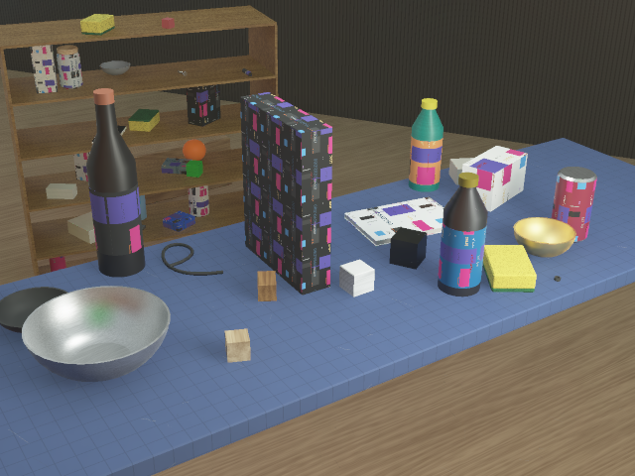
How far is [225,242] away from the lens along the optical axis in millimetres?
1519

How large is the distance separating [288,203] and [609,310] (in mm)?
1806

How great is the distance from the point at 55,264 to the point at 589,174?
6.562ft

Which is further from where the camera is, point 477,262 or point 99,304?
point 477,262

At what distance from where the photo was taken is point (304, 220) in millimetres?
1301

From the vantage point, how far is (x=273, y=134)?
1314 mm

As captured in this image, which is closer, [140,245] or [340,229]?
[140,245]

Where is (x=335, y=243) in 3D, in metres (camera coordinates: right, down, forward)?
(0.032, 0.010, 1.519)

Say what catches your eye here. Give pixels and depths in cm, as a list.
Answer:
- bowl (96, 332): 124.1 cm

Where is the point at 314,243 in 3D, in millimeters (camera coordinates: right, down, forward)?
(-5, 8, 1329)

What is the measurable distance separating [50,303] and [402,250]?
565mm

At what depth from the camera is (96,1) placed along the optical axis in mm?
4788

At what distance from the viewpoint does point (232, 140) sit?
418.4 centimetres

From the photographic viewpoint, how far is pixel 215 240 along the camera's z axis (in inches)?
60.07

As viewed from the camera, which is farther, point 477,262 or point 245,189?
point 245,189

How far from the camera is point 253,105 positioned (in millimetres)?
1350

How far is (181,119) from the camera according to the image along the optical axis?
2.898 meters

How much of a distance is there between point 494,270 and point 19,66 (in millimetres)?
4486
